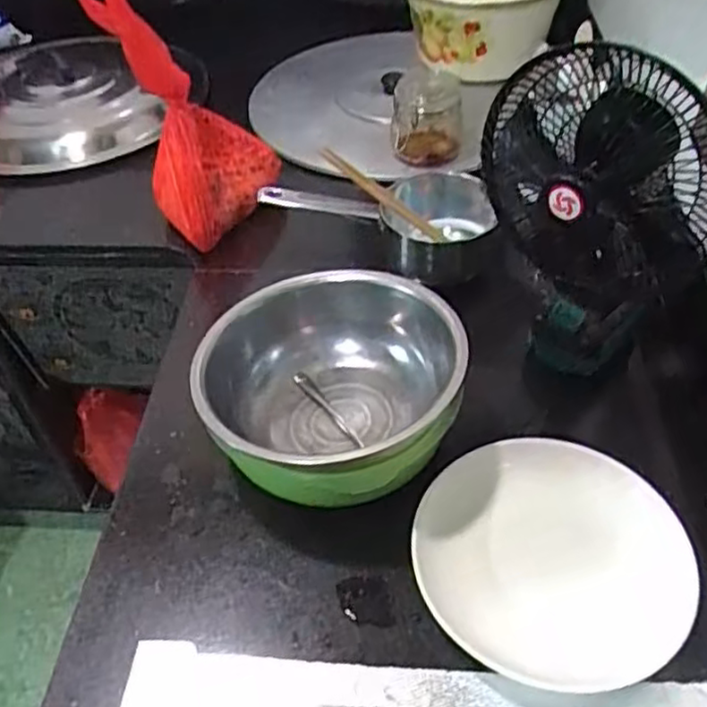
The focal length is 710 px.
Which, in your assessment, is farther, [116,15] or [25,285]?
[25,285]

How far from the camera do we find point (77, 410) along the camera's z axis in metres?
1.288

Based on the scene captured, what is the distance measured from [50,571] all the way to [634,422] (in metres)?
1.159

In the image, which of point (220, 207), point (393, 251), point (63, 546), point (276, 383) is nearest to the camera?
point (276, 383)

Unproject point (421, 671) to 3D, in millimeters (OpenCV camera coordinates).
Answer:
(51, 241, 538)

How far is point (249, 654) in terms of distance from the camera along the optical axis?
556mm

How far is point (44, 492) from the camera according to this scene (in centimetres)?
136.6

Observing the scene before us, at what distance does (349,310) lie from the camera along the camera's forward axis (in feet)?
2.264

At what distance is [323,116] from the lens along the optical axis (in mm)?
1082

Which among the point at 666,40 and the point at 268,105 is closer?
the point at 666,40

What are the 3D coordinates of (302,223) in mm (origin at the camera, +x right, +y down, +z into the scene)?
(-58, -150, 817)

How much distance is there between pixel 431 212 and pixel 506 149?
11.13 inches

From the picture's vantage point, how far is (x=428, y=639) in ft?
1.810

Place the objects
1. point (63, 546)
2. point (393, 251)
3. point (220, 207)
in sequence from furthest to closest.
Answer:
point (63, 546) > point (220, 207) > point (393, 251)

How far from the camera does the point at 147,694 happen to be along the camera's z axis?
53.5cm

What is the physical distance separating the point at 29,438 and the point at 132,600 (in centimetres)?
77.8

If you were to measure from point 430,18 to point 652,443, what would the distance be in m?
0.658

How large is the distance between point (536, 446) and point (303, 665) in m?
0.273

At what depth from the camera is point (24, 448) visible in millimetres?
1265

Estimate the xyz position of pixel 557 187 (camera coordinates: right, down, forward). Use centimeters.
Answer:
(15.5, -12.6, 53.9)

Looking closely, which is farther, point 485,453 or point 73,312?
point 73,312

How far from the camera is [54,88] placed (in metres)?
1.053

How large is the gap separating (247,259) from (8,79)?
0.580m
